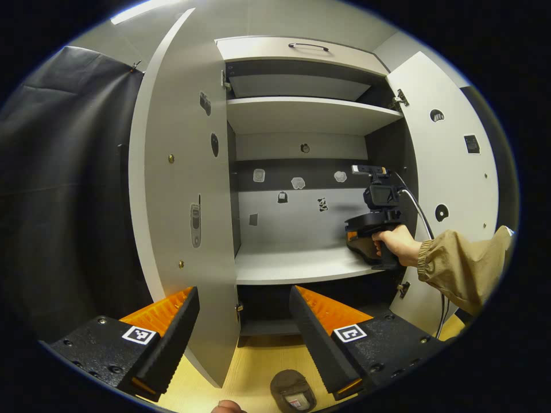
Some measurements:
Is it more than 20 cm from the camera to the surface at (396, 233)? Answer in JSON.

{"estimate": true}

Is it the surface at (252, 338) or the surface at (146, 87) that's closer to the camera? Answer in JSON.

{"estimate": "surface at (146, 87)"}

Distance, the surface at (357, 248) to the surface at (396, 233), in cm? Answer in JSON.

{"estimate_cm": 15.5}

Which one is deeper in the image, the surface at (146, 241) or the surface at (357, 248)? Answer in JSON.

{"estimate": "surface at (357, 248)"}

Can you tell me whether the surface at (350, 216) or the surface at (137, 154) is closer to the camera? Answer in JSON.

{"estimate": "surface at (137, 154)"}

